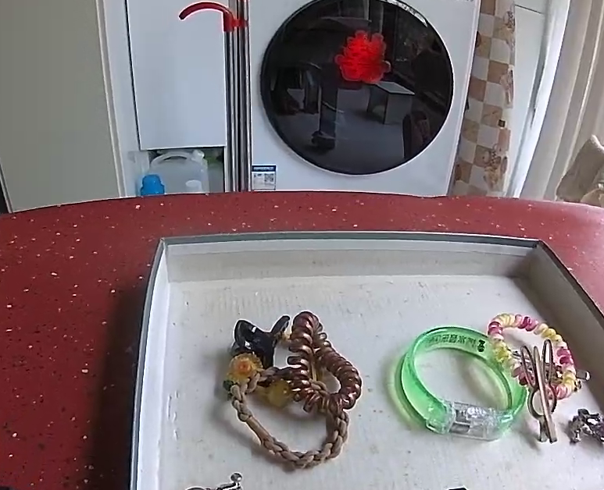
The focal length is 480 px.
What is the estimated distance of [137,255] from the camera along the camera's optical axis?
13.98 inches

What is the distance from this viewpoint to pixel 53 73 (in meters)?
0.783

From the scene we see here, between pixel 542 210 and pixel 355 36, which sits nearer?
pixel 542 210

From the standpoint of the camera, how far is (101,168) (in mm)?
908

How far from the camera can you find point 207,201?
434 millimetres

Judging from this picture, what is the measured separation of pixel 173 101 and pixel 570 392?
1.138 meters

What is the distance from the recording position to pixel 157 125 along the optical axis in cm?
119.7

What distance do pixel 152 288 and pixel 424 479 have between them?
7.17 inches

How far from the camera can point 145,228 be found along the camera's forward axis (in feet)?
1.285

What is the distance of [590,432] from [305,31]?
3.493 ft

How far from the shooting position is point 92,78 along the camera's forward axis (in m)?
0.807

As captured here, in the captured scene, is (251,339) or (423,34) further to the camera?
(423,34)

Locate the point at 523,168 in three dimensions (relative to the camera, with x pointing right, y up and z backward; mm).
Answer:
(655, 253, -1316)

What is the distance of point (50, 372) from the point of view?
9.83 inches

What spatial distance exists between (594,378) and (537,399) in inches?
3.09

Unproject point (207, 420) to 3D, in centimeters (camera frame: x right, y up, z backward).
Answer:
(-4.7, -8.8, -22.9)

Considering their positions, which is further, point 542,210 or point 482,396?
point 542,210

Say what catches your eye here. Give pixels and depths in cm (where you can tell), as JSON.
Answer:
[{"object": "mop", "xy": [237, 68], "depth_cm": 94.7}, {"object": "green bangle", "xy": [455, 383]}, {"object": "wooden clip", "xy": [542, 392], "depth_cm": 23.5}, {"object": "braided band", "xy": [303, 440]}, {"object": "shallow grey tray", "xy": [148, 381], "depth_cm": 22.2}, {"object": "pink-yellow coil tie", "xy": [534, 337]}]
